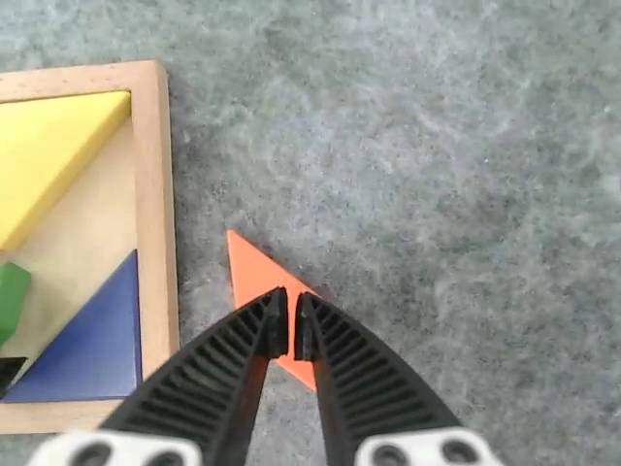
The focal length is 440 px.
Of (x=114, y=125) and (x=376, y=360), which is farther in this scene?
(x=114, y=125)

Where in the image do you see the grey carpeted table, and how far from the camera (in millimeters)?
(436, 147), 153 millimeters

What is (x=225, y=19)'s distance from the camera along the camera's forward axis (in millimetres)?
160

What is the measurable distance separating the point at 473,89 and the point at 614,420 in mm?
120

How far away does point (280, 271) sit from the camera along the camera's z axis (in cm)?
14.5

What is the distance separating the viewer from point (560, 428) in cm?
14.5

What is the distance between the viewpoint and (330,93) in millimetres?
157

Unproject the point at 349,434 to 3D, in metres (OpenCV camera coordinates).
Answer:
(0.008, 0.037, 0.079)

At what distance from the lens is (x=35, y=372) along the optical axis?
5.80 inches

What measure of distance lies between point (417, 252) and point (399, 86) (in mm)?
58

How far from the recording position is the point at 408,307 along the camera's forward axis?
0.495 ft

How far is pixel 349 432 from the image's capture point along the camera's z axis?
0.080 m

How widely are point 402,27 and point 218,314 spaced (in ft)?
0.393

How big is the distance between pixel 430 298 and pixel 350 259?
0.098 feet

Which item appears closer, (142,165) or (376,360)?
(376,360)

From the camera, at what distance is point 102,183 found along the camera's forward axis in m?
0.158

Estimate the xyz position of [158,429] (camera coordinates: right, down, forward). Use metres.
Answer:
(-0.026, 0.036, 0.078)

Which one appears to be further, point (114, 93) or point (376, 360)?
point (114, 93)
